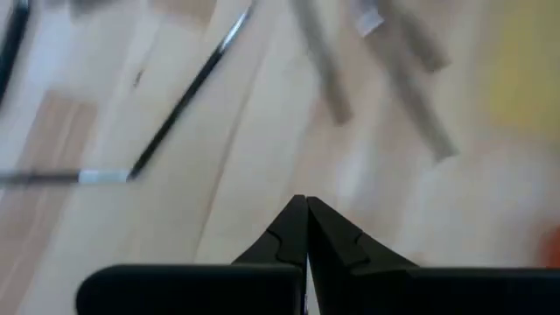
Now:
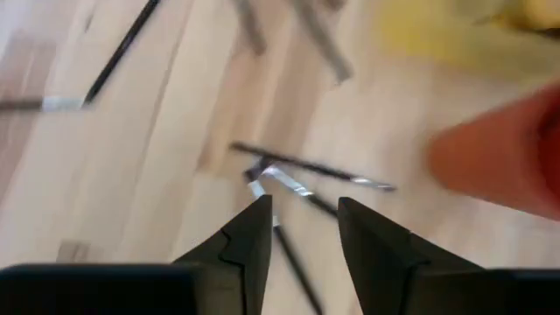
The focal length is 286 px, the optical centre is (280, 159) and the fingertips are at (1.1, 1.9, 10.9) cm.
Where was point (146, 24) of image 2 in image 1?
[205, 85]
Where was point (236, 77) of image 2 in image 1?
[313, 149]
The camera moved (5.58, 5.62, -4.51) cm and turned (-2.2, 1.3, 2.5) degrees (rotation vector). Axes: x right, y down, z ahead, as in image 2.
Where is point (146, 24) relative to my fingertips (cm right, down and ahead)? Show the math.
In image 1: (205, 85)
Lens distortion: small
With the camera's turn undone = (205, 85) rotated by (2.2, -1.3, -2.5) degrees = (194, 76)
Disparity in y = 76 - 24 = 52 px
Pixels from centre = 76 - 159 = -83 px
Depth = (focal length * move down - pixels from centre * move ahead) / disparity = (286 * 5.62 - (-83) * (-4.51)) / 52 = (1607.32 - 374.33) / 52 = 1232.99 / 52 = 23.7 cm
Right of the camera = (x - centre x) * depth / focal length = (146 - 280) * 23.7 / 286 = -11.1 cm
Down from the camera = (y - centre y) * depth / focal length = (24 - 159) * 23.7 / 286 = -11.2 cm
From the fingertips = (right, down, depth) - fingertips = (-11.1, -11.2, 23.7) - (1.1, 1.9, 10.9) = (-12.2, -13.1, 12.8) cm
Between the fingers? no
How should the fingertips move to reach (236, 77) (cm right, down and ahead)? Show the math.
In image 1: (313, 149)
Lens distortion: small
With the camera's turn undone = (313, 149) rotated by (2.2, -1.3, -2.5) degrees = (306, 137)
Disparity in x = 306 - 236 = 70 px
Pixels from centre = 306 - 280 = 26 px
Depth = (focal length * move right - pixels from centre * move ahead) / disparity = (286 * 5.58 - 26 * (-4.51)) / 70 = (1595.88 - (-117.26)) / 70 = 1713.14 / 70 = 24.5 cm
Right of the camera = (x - centre x) * depth / focal length = (236 - 280) * 24.5 / 286 = -3.8 cm
Down from the camera = (y - centre y) * depth / focal length = (77 - 159) * 24.5 / 286 = -7.0 cm
From the fingertips = (right, down, depth) - fingertips = (-3.8, -7.0, 24.5) - (1.1, 1.9, 10.9) = (-4.9, -8.9, 13.6) cm
Between the fingers? no
